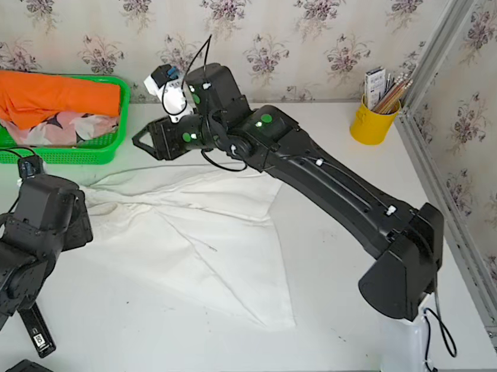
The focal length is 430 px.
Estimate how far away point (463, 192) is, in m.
1.060
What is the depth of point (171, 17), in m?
1.080
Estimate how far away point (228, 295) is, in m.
0.866
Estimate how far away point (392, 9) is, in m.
1.071
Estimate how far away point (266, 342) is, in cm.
83.8
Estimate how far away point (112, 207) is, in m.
0.927
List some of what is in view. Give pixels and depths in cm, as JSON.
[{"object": "orange shorts", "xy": [23, 99], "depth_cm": 110.0}, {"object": "pencils in cup", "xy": [384, 91], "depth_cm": 108.8}]
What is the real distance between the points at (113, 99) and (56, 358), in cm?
59.0
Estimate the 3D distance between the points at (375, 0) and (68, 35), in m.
0.769
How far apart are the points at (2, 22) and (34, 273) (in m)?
0.797
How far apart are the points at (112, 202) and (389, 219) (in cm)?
58.6
